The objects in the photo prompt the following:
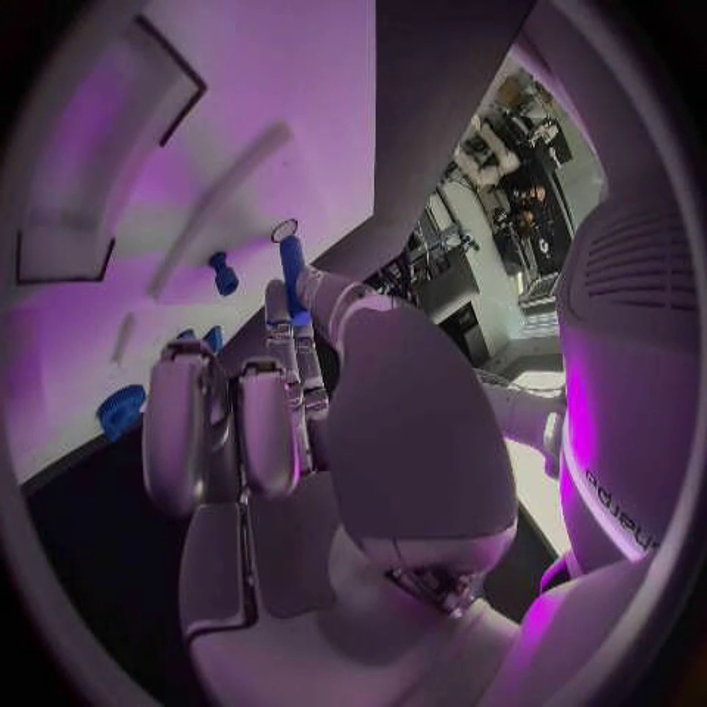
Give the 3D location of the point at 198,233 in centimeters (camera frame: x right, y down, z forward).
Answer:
(-7.7, -4.8, 7.7)

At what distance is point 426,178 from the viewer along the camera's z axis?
20.6cm

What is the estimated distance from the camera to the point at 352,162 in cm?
11.4

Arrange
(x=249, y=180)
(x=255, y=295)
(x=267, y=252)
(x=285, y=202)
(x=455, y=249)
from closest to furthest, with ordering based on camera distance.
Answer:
(x=249, y=180)
(x=285, y=202)
(x=267, y=252)
(x=255, y=295)
(x=455, y=249)

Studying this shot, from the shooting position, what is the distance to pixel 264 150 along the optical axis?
2.61 inches

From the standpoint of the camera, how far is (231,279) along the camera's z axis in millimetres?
102

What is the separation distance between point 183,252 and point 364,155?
12.6 cm

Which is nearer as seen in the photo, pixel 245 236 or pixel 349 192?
pixel 245 236

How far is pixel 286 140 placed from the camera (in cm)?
6.9

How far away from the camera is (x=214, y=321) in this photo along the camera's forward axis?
0.170 meters

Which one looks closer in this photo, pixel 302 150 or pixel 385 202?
pixel 302 150

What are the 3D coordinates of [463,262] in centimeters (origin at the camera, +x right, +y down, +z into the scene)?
(85.2, -53.4, 128.7)

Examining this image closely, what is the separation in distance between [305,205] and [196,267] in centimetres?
8.0

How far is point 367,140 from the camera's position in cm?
10.2

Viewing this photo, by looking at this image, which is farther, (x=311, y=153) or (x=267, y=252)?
(x=267, y=252)

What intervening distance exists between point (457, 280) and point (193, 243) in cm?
155.5

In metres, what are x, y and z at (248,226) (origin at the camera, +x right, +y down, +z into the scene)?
(-0.061, -0.061, 0.101)

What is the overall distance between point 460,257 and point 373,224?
54.68 inches

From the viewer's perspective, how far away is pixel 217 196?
68 mm

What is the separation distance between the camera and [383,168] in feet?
0.469

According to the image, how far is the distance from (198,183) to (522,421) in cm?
51.9

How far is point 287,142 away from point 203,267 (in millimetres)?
78

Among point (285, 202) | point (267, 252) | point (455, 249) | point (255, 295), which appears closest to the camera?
point (285, 202)
